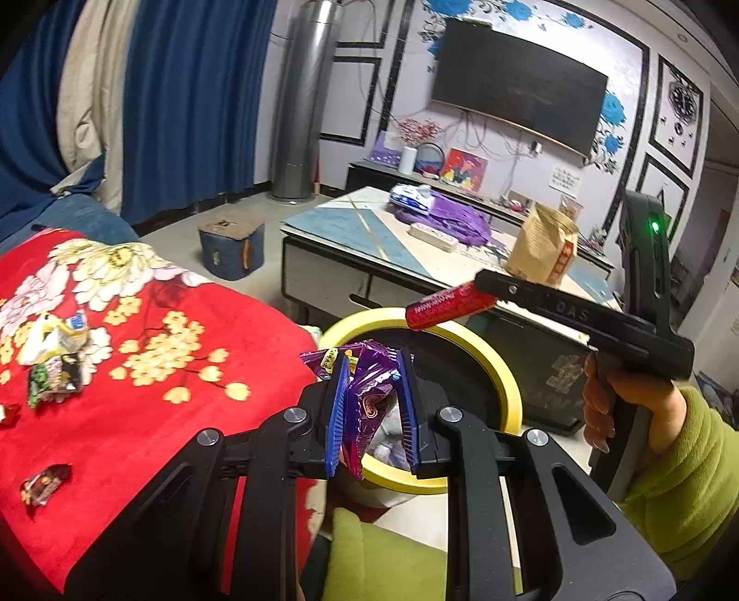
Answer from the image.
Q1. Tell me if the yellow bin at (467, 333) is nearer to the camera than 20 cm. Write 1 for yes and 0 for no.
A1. 0

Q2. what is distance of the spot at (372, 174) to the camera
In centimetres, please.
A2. 179.0 cm

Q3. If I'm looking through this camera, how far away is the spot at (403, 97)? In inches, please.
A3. 71.3 in

